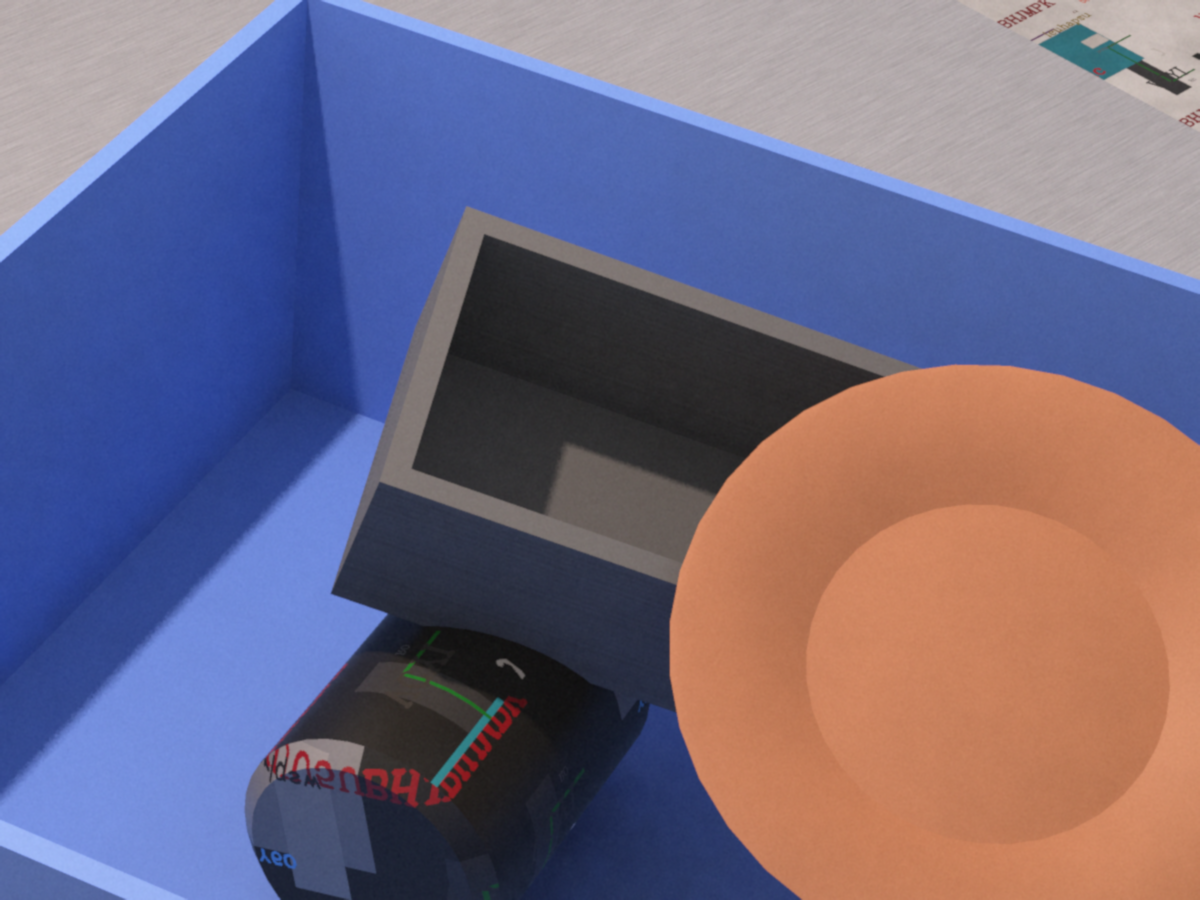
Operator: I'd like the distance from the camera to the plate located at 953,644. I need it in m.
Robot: 1.012
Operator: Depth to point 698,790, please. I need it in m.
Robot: 1.139
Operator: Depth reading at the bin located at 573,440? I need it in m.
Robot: 1.109
